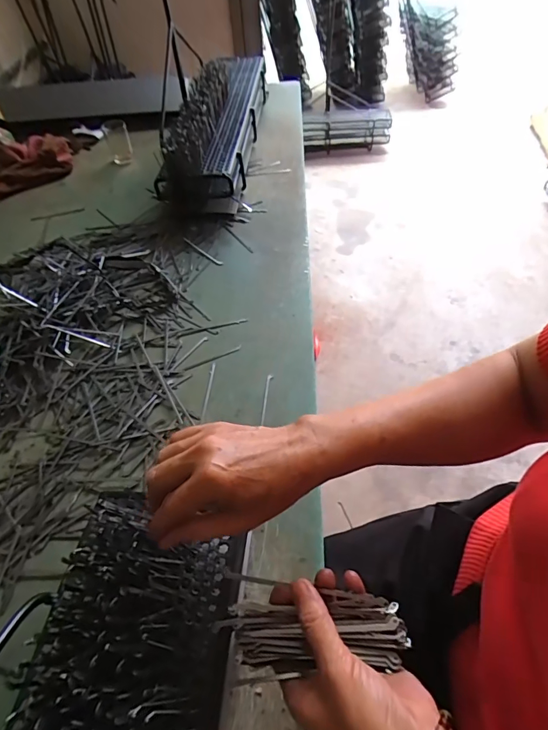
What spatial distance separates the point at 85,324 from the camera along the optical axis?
0.643 meters

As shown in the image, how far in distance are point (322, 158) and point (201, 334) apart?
1947 millimetres

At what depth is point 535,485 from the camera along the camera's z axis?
10.40 inches

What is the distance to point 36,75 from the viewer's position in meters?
1.663

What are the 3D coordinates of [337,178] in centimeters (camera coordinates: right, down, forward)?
(32.8, -96.0, 212.9)

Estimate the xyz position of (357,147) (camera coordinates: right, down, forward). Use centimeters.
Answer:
(45.4, -118.2, 225.7)

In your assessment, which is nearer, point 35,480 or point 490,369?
point 490,369

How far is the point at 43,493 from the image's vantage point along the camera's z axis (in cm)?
48.7

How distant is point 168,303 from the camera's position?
26.65 inches

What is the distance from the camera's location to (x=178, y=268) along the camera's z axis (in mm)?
736

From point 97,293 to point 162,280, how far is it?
0.105 m

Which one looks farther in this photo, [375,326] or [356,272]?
[356,272]

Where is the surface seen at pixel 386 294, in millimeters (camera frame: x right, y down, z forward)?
(422, -264, 1556)

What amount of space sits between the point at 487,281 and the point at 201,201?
1.214 m

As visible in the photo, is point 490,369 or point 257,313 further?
point 257,313

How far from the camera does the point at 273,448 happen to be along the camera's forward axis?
0.293 m

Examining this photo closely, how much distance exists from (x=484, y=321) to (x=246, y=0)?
5.546ft

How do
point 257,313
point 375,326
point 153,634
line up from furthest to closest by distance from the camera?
point 375,326, point 257,313, point 153,634

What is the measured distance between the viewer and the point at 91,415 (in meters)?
0.550

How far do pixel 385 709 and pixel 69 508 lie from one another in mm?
385

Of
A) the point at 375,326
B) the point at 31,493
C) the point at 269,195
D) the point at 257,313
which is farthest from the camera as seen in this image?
the point at 375,326

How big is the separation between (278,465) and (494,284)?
5.116ft

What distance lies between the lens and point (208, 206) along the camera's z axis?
0.801m
